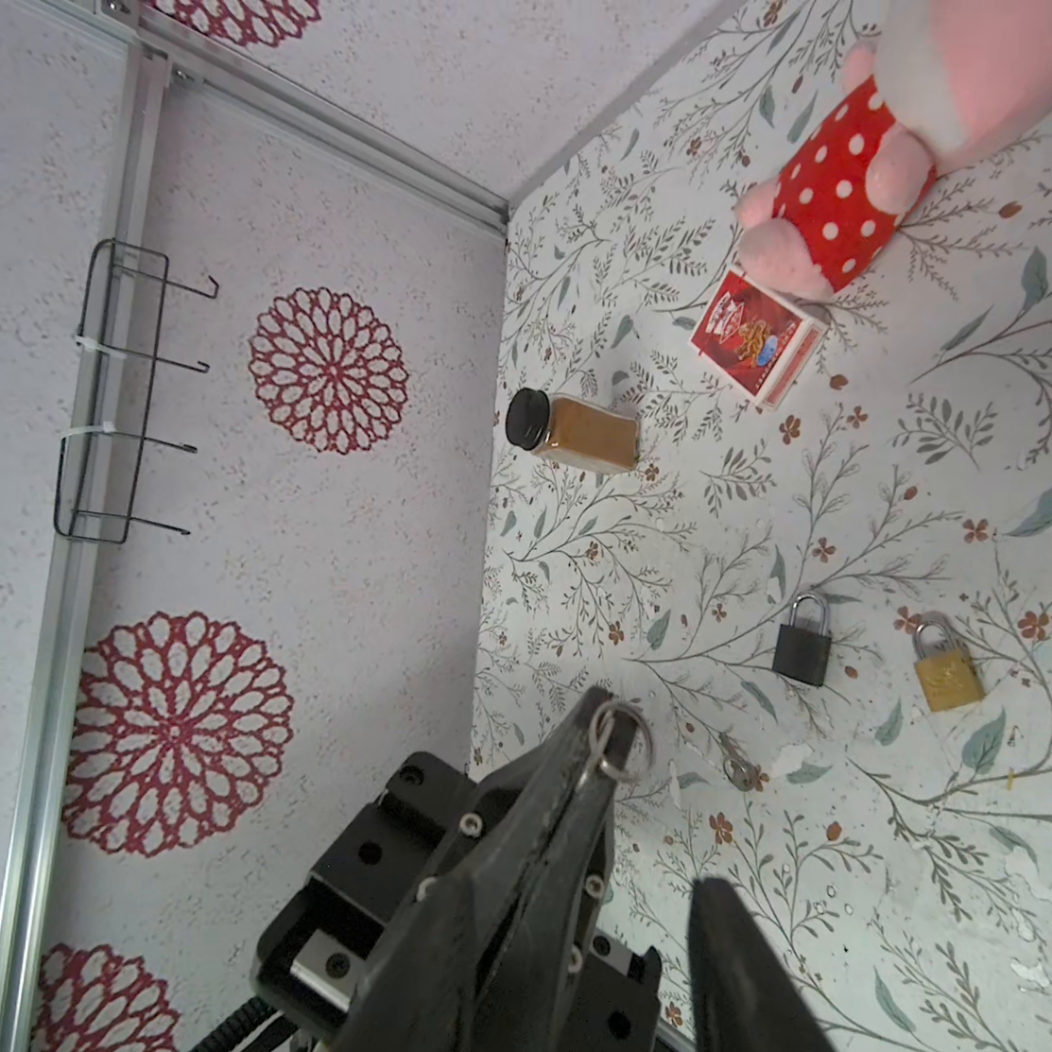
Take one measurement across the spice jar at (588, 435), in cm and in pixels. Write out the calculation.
Physical size ~ 11.4 cm
Endpoints: (504, 413), (639, 449)
Apparent size = sqrt((639 - 504)**2 + (449 - 413)**2) = 140 px
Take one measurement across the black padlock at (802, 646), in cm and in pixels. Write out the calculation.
Physical size ~ 5.1 cm
Endpoints: (796, 682), (813, 595)
Apparent size = sqrt((813 - 796)**2 + (682 - 595)**2) = 89 px
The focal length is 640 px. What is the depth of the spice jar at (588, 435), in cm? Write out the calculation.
Distance = focal length * physical size / apparent size = 640 * 11.4 / 140 = 52.1 cm
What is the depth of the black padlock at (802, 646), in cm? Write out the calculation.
Distance = focal length * physical size / apparent size = 640 * 5.1 / 89 = 36.7 cm
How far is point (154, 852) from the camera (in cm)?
58.1
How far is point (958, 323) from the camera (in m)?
0.336
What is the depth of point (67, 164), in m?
0.557
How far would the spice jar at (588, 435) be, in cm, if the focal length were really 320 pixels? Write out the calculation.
Distance = focal length * physical size / apparent size = 320 * 11.4 / 140 = 26.1 cm
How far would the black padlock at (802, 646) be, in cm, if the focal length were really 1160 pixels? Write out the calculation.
Distance = focal length * physical size / apparent size = 1160 * 5.1 / 89 = 66.5 cm
